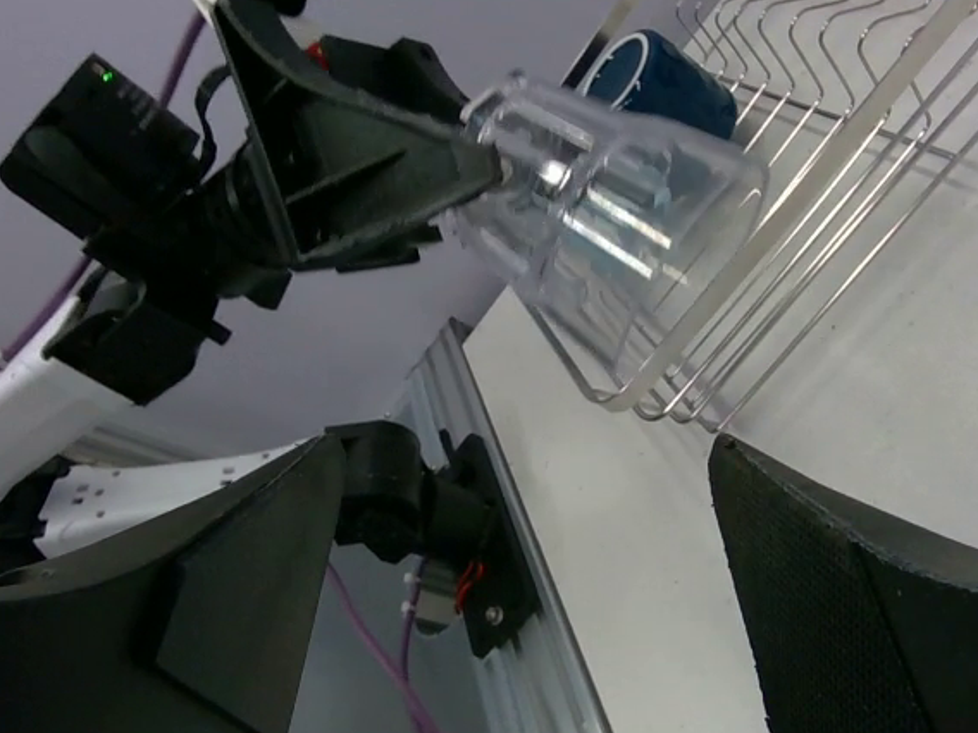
Input: Scanning the camera image from right to left, does the blue cup show up earlier than the gripper?
Output: yes
Input: I want to add a text label beside the blue cup on its side away from the gripper. Should it go to the left or right of the blue cup?
Output: right
